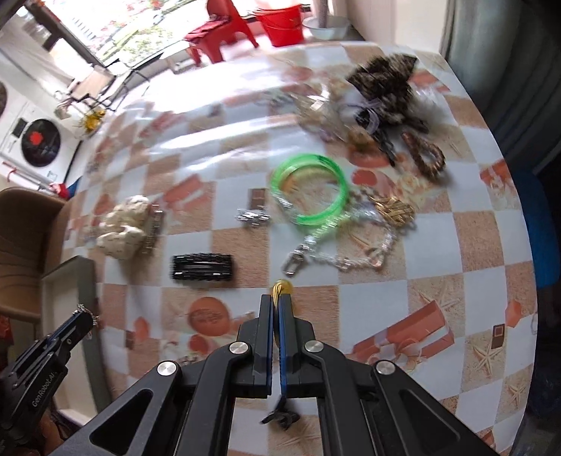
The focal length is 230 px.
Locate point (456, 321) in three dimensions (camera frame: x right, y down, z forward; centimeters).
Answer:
(17.1, 8.6, 16.3)

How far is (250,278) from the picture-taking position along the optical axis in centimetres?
22.4

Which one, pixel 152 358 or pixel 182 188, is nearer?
pixel 152 358

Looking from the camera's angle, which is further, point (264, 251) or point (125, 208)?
point (125, 208)

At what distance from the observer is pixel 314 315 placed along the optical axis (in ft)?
0.653

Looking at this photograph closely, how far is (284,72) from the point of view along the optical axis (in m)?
0.306

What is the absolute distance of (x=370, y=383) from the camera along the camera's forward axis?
0.058m

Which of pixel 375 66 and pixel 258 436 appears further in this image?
pixel 375 66

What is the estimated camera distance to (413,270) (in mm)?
191

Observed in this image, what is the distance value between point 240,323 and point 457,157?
12.32 inches

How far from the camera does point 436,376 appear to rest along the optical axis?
15.0 cm

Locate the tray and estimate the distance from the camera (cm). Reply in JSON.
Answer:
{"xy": [87, 288], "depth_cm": 25.8}

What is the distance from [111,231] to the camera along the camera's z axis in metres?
0.254

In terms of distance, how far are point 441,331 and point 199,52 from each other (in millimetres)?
2053

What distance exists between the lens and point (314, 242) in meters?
0.221

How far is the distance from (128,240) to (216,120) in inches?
8.20

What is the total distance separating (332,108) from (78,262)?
41.4 cm

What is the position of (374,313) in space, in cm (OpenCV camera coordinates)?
(8.5, 7.6, 18.7)
